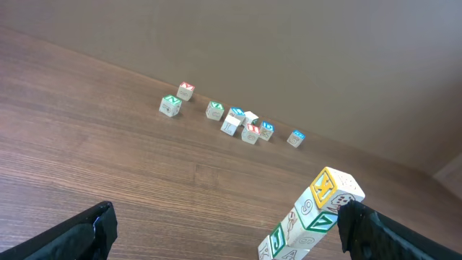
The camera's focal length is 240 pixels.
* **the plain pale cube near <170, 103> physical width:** 4 cm
